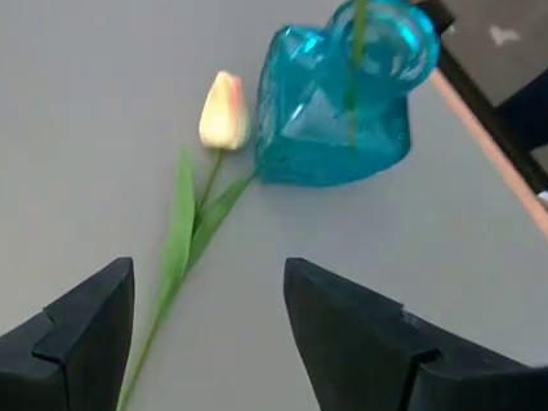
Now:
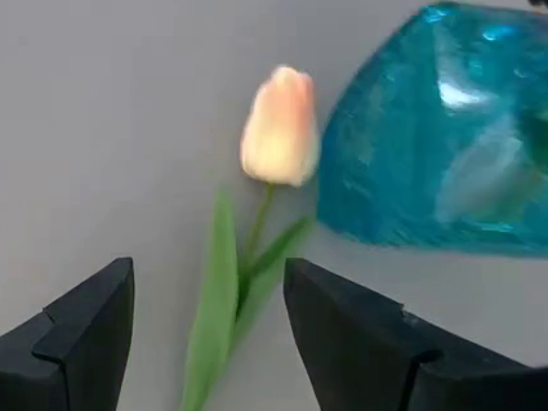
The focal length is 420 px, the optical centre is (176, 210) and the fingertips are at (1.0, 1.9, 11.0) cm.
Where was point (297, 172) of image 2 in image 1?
[233, 140]
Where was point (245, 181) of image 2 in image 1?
[201, 148]
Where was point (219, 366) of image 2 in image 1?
[182, 271]
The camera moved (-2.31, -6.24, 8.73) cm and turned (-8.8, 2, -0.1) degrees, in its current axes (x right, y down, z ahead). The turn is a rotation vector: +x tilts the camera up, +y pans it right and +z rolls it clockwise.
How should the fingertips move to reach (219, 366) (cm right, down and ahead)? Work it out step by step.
Same point in image 1: (182, 271)
Lens distortion: small
Corrected for the turn = (182, 271) rotated by (8.8, -2, 0.1) degrees = (167, 206)
Parallax in y = 206 - 366 = -160 px
Pixels from centre = 206 - 210 = -4 px
Depth = (focal length · move down - pixels from centre · move ahead) / parallax = (420 · (-6.24) - (-4) · 8.73) / (-160) = (-2620.8 - (-34.92)) / (-160) = -2585.88 / (-160) = 16.2 cm
Right of the camera = (x - centre x) · depth / focal length = (219 - 176) · 16.2 / 420 = 1.7 cm
Down from the camera = (y - centre y) · depth / focal length = (366 - 210) · 16.2 / 420 = 6.0 cm
From the fingertips = (right, down, depth) - fingertips = (1.7, 6.0, 16.2) - (1.0, 1.9, 11.0) = (0.7, 4.1, 5.2) cm
Between the fingers? no
